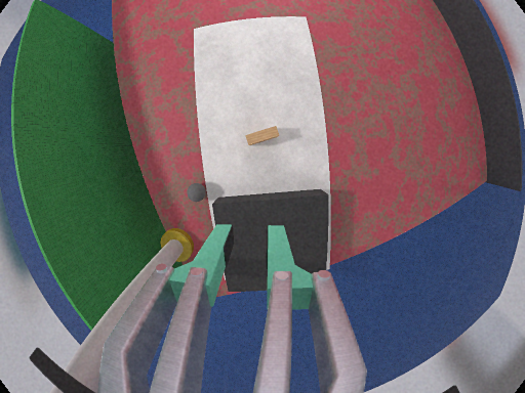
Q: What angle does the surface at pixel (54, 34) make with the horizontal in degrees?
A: 90°
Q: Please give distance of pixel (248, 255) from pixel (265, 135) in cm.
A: 26 cm
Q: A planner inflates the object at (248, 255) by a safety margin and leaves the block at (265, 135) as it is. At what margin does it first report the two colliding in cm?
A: 11 cm
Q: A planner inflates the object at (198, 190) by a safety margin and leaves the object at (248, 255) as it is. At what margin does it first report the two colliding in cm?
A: 3 cm
